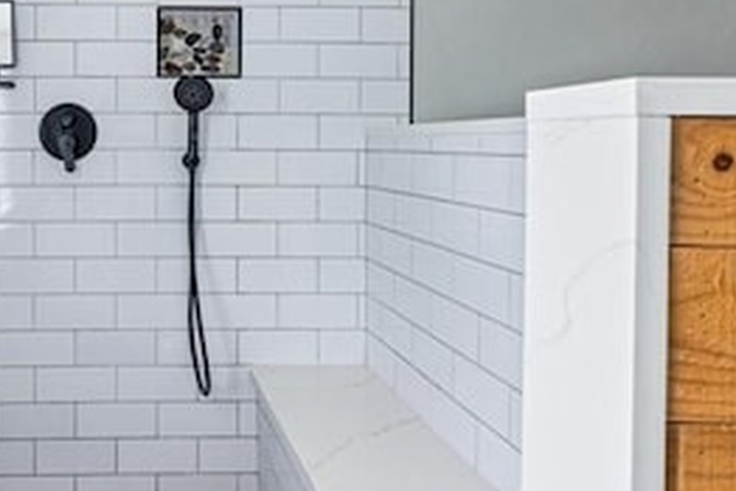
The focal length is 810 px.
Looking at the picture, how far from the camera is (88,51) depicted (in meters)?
2.16

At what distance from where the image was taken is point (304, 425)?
199 centimetres

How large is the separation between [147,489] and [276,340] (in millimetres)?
568

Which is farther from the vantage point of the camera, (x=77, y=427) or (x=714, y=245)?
(x=77, y=427)

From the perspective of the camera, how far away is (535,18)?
252 centimetres

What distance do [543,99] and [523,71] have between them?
5.76 ft

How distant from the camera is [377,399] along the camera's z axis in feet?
7.25

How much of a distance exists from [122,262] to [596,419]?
1739 mm

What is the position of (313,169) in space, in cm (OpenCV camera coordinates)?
(-17, -22, 239)

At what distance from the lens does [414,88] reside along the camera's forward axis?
244cm

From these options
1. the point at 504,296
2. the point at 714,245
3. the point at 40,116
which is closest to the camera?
the point at 714,245

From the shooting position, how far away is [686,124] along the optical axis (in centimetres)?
73

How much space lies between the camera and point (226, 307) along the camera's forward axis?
2362 millimetres

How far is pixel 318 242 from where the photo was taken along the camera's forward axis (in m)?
2.42

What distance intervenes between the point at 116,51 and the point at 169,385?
977 mm

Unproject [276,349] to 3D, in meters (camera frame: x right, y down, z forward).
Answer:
(-0.28, 0.30, 2.41)

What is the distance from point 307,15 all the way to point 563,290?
5.60 ft

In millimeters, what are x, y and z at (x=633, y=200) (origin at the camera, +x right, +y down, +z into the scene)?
(201, -40, 722)

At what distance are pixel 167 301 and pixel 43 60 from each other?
78 cm

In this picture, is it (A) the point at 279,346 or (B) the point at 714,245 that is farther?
(A) the point at 279,346

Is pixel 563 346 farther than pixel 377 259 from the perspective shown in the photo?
No

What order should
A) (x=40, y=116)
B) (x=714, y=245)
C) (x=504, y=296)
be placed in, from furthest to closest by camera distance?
(x=40, y=116)
(x=504, y=296)
(x=714, y=245)

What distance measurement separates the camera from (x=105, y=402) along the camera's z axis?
7.55 feet
